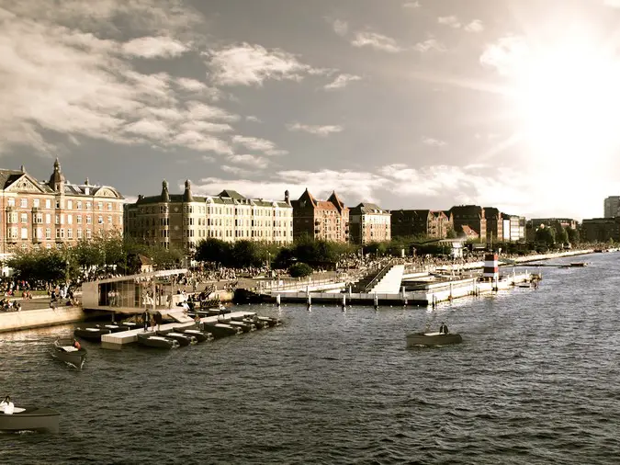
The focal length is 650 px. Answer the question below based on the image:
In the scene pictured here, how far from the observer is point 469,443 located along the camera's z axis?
3763cm

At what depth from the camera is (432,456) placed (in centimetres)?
3551

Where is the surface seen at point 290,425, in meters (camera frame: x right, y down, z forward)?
(-1.20, 11.88, 40.23)

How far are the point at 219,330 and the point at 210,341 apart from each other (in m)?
4.32

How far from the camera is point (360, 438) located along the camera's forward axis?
124ft

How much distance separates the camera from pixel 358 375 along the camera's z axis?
53.4 meters

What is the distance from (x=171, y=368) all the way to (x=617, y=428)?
34.5m

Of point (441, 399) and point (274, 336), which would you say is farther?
point (274, 336)

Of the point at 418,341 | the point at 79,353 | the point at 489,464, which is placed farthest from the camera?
the point at 418,341

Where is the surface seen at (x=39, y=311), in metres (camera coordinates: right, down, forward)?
(-32.69, 9.50, 77.37)

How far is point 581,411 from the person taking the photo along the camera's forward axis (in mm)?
44156

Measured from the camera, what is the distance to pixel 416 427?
40075mm

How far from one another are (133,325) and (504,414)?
1860 inches

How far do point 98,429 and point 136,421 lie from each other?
251 cm

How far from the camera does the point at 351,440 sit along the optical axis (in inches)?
1481

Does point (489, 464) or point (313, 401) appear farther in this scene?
point (313, 401)

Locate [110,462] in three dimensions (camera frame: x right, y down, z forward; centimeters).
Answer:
(-1039, 1200, 3357)

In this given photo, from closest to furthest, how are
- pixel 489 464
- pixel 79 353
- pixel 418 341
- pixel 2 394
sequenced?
1. pixel 489 464
2. pixel 2 394
3. pixel 79 353
4. pixel 418 341

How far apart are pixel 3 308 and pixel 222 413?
44.9 metres

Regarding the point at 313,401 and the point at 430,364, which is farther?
the point at 430,364

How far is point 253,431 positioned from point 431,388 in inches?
640

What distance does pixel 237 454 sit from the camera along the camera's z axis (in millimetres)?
35262

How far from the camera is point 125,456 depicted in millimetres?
34465
